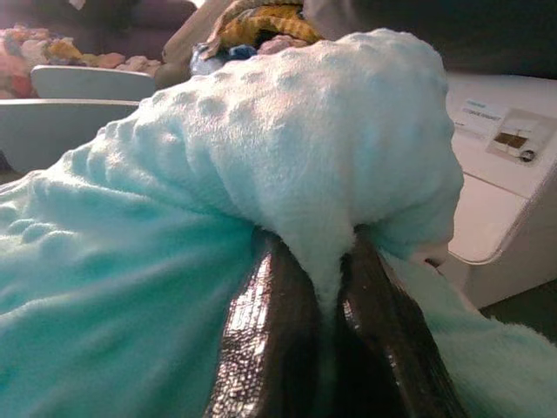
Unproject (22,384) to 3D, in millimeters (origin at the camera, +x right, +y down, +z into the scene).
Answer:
(-52, 37, 72)

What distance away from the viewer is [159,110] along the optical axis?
119 mm

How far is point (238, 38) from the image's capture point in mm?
851

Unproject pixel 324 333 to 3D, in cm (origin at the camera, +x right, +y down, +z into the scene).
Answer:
(0.9, 2.5, 6.6)

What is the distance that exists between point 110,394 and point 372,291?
0.06m

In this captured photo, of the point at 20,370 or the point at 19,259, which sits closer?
the point at 20,370

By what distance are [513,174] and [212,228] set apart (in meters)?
0.35

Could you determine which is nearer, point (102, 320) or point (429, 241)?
point (102, 320)

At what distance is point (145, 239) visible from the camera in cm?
9.6

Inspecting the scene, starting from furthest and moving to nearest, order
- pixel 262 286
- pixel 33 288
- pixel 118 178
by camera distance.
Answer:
pixel 118 178
pixel 33 288
pixel 262 286

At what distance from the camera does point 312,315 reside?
6.3 cm

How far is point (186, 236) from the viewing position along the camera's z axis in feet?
0.31

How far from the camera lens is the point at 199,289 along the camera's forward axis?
3.54 inches

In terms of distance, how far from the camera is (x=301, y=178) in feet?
0.23

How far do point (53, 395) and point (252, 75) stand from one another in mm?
93

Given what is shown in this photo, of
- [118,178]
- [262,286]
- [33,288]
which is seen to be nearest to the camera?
[262,286]

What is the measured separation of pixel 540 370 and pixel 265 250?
0.07 m

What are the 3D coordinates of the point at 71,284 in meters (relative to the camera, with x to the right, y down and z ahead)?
(-0.052, 0.021, 0.089)

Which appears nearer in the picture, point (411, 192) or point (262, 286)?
point (262, 286)

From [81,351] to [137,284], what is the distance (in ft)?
0.06

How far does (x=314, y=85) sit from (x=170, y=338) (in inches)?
2.78

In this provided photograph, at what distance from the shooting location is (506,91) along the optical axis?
36.7 centimetres

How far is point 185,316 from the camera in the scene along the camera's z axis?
86mm
